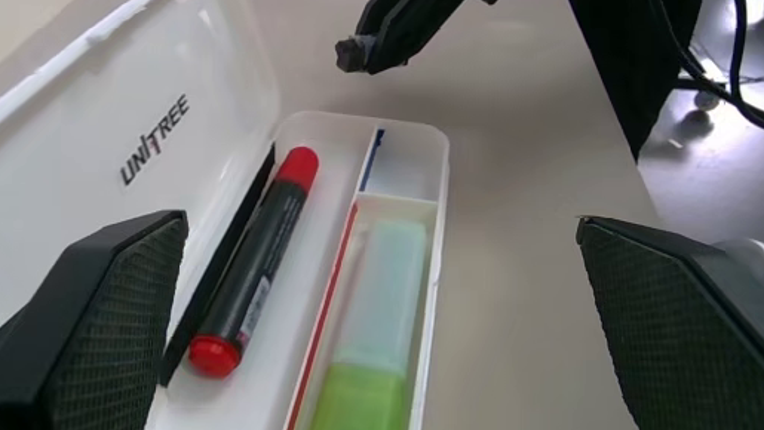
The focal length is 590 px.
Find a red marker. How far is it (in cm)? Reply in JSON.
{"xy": [215, 350], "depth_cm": 19.5}
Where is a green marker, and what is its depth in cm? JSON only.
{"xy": [361, 420], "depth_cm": 18.3}
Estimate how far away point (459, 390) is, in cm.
19.4
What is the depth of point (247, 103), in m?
0.258
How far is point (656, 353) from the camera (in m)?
0.077
